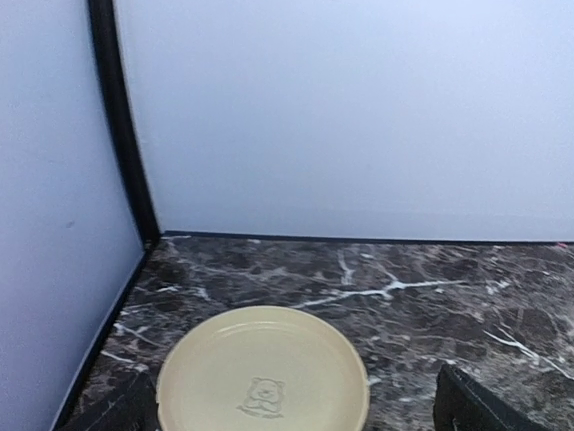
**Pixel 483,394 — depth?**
Looks like 7.0 centimetres.

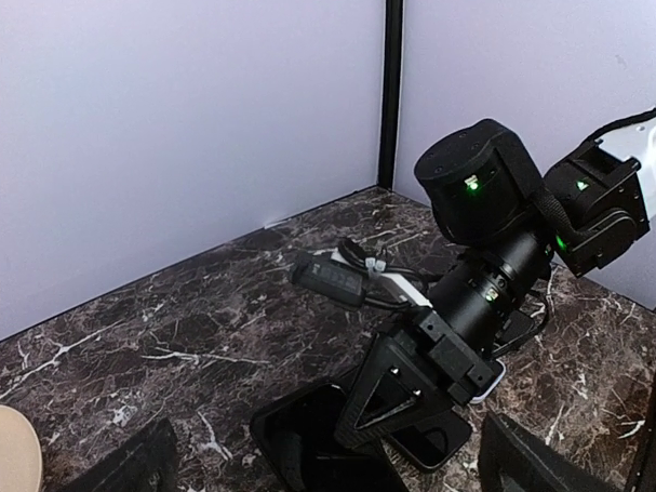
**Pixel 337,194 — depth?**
Looks like 87.2 centimetres.

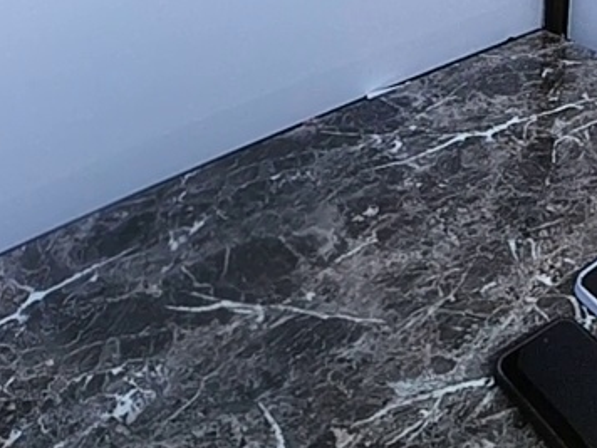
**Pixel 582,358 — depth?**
Looks like 34.3 centimetres.

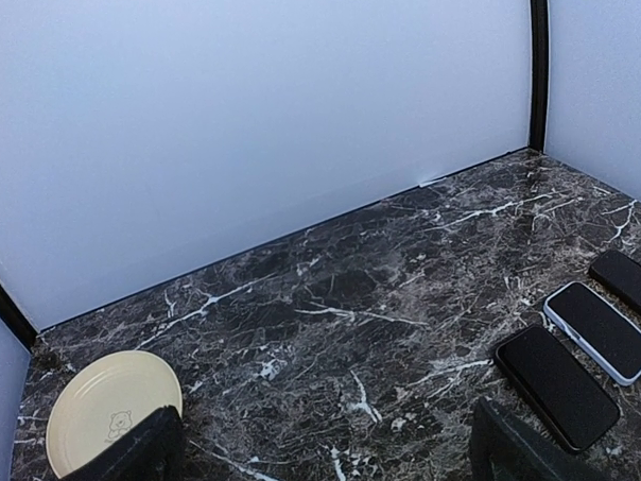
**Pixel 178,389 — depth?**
Looks like 35.8 centimetres.

